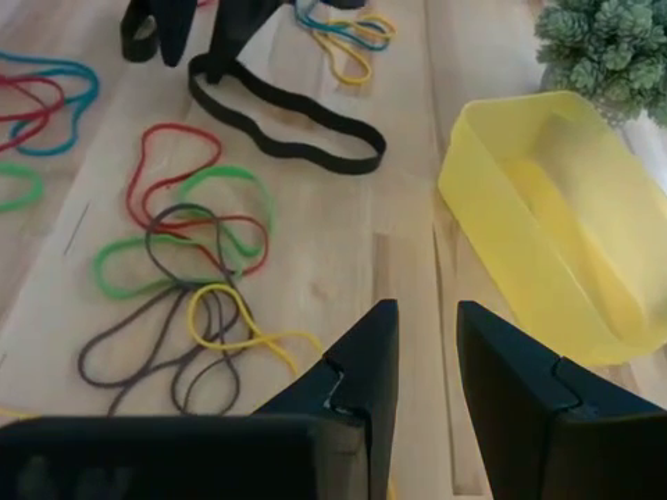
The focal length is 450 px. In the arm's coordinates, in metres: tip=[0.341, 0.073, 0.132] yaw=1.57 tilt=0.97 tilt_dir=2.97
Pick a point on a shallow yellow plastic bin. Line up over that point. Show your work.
Shallow yellow plastic bin: pixel (609, 272)
Going straight down, the gripper lands at: (343, 441)
Offset right in the picture ≈ 0.197 m
Offset up in the picture ≈ 0.131 m
Picture right, in the arm's axes = (cos(yaw), sin(yaw)) = (cos(1.57), sin(1.57)) = (0.001, 1.000)
Picture up, in the arm's axes = (-sin(yaw), cos(yaw)) = (-1.000, 0.001)
Move = offset right × picture right + offset up × picture up = 0.197 × (0.001, 1.000) + 0.131 × (-1.000, 0.001) = (-0.131, 0.197) m
Target = tip + move = (0.341, 0.073) + (-0.131, 0.197) = (0.210, 0.270) m
Length of the move = √((-0.131)² + 0.197²) = 0.237 m
Lined up to begin with (within 0.02 m)? 0.237 ≥ 0.02, so no
